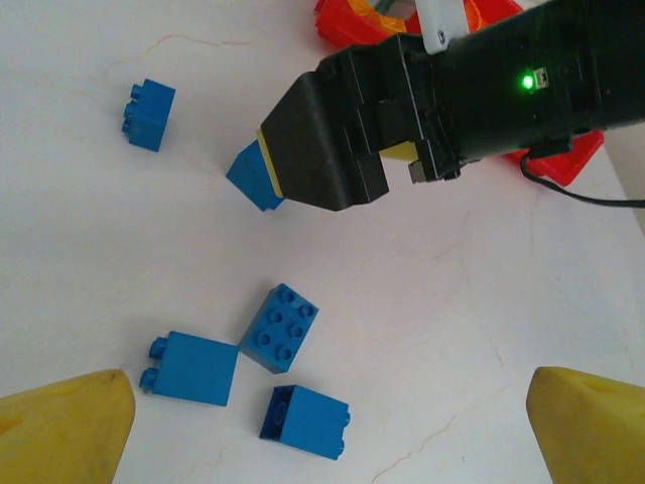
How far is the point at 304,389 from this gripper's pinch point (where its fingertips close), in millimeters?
146

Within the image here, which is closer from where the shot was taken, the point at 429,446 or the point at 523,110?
the point at 523,110

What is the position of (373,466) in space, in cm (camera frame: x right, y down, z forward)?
(3.4, 15.3, 26.8)

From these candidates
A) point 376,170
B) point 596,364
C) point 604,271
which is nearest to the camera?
point 376,170

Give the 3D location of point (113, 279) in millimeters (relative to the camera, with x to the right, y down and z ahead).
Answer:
(-121, 22, 228)

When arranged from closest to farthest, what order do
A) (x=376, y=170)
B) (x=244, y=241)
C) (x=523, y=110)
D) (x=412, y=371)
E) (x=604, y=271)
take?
(x=523, y=110) < (x=376, y=170) < (x=244, y=241) < (x=412, y=371) < (x=604, y=271)

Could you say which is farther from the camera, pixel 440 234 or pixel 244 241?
pixel 440 234

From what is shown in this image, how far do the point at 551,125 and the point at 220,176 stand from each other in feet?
0.691

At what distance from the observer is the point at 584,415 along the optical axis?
7.4 centimetres

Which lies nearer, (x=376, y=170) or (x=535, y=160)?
(x=376, y=170)

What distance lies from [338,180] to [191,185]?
0.140 meters

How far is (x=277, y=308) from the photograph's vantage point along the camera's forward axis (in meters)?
0.252

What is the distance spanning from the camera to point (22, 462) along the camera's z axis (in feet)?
0.209

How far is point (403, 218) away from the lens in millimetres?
364

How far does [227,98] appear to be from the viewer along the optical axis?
313 millimetres

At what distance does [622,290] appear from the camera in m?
0.524

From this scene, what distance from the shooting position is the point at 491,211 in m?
0.437

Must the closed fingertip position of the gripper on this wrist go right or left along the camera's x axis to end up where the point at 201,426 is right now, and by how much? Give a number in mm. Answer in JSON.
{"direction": "left", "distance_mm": 71}

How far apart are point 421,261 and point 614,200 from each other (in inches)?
17.69

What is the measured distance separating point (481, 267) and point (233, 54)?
304 mm

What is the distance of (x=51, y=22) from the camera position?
0.861 ft

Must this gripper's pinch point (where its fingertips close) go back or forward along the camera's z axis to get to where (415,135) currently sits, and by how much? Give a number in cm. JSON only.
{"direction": "forward", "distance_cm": 6.5}

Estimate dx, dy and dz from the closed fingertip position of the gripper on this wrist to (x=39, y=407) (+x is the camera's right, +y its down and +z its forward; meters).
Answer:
(-0.054, -0.004, -0.021)

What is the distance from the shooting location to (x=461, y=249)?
1.277ft

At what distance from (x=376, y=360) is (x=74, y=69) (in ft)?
0.954

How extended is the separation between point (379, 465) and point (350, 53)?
256mm

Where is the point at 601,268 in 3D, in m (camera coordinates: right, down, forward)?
(0.366, 0.036, 0.516)
